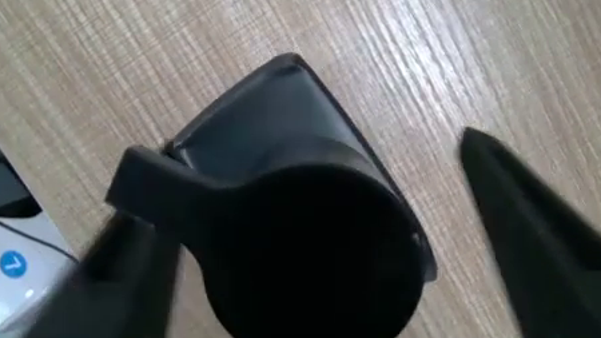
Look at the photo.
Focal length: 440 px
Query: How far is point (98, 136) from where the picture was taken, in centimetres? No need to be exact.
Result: 20 cm
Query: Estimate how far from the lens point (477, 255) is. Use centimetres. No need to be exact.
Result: 21 cm
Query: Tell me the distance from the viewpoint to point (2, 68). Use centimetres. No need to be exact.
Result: 19 cm
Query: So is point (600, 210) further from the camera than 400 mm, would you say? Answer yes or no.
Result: no
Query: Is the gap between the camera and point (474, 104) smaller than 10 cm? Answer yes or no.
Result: no
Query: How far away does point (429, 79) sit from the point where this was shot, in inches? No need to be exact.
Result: 8 in
